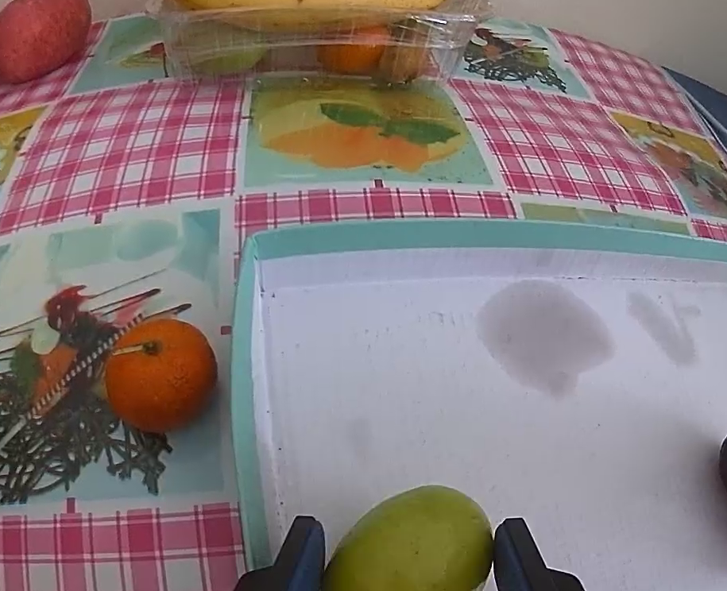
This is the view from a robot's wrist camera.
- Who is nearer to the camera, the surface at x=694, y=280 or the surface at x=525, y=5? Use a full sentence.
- Of the surface at x=525, y=5 and the surface at x=694, y=280, the one nearer the lens is the surface at x=694, y=280.
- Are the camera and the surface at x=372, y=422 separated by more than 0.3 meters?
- No.
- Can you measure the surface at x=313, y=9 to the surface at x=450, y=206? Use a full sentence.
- Taking depth into account, the surface at x=313, y=9 and the surface at x=450, y=206 are 0.123 meters apart.
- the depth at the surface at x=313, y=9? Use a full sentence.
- Looking through the camera, the surface at x=313, y=9 is about 0.213 meters away.
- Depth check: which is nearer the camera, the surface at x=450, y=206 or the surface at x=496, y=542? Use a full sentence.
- Between the surface at x=450, y=206 and the surface at x=496, y=542, the one closer to the camera is the surface at x=496, y=542.
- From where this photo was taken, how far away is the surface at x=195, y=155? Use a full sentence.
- From where the picture was taken, the surface at x=195, y=155 is about 0.210 meters away.
